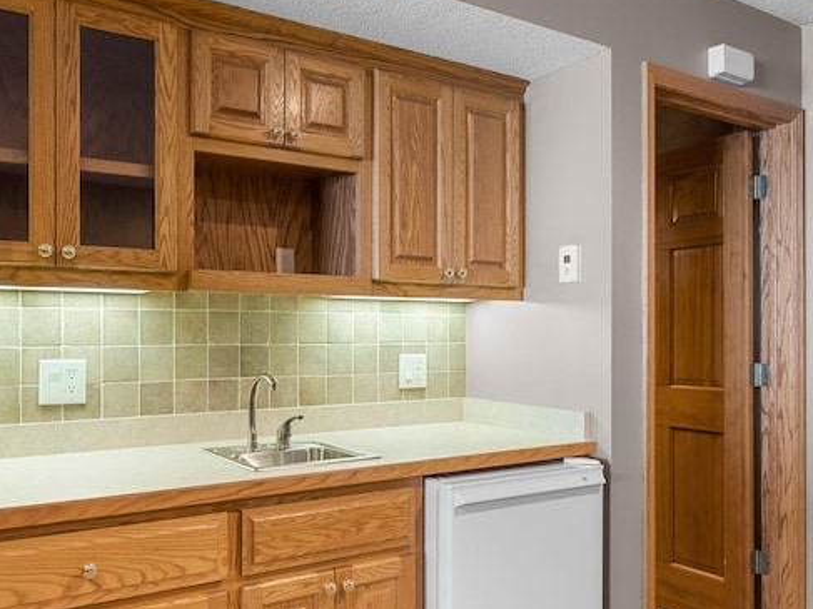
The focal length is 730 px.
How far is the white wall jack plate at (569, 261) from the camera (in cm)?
238.7
